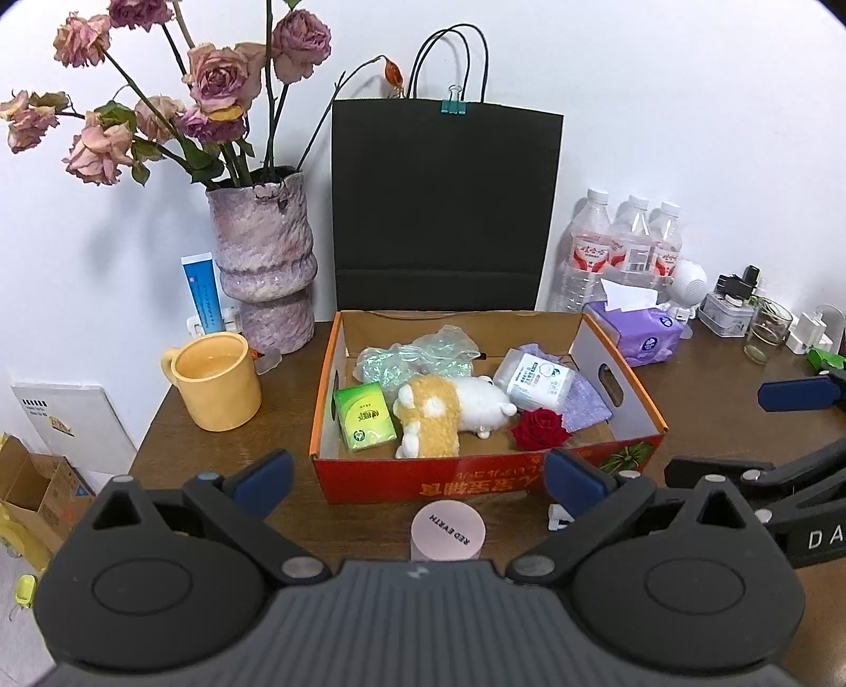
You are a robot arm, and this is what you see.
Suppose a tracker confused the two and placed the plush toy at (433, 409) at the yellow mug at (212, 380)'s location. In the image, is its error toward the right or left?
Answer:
left
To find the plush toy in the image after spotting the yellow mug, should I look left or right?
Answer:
right
